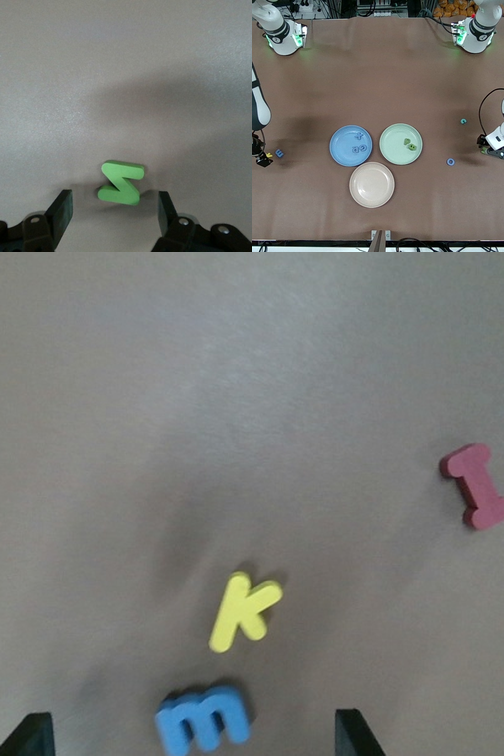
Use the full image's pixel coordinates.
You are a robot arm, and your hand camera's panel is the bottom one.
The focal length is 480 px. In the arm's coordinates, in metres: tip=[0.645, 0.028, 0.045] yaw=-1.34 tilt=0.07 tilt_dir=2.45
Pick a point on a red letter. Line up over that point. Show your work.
Red letter: pixel (477, 487)
Spot straight below the gripper: (206, 664)
Error right in the image ~ 0.108 m
Error up in the image ~ 0.076 m
Image right, in the arm's axes = (cos(yaw), sin(yaw)) = (cos(-1.34), sin(-1.34)) = (0.229, -0.973)
Image up, in the arm's axes = (-sin(yaw), cos(yaw)) = (0.973, 0.229)
Move = error right * image right + error up * image up = 0.108 * (0.229, -0.973) + 0.076 * (0.973, 0.229) = (0.099, -0.088) m
New position = tip + move = (0.645, 0.028) + (0.099, -0.088) = (0.744, -0.060) m
Length of the move = sqrt(0.099**2 + (-0.088)**2) = 0.132 m
Already lined up (within 0.02 m)? 0.132 >= 0.02, so no
